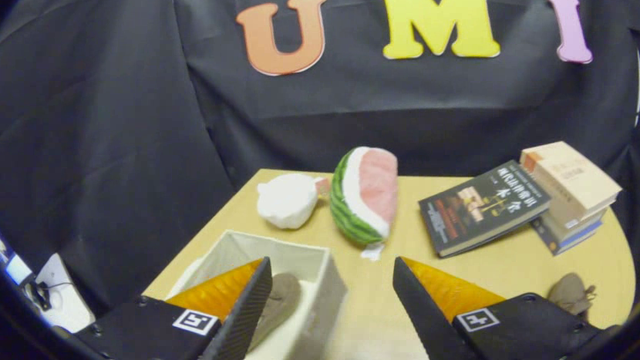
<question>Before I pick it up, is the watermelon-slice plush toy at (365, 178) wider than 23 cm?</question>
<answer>No</answer>
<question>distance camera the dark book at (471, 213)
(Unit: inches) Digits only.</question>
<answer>17.4</answer>
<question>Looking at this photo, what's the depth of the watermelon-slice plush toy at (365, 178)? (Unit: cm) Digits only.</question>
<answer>50.7</answer>
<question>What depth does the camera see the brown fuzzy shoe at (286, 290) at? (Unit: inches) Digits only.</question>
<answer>14.0</answer>
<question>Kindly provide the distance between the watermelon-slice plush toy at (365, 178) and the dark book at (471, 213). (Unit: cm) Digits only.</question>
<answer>24.0</answer>
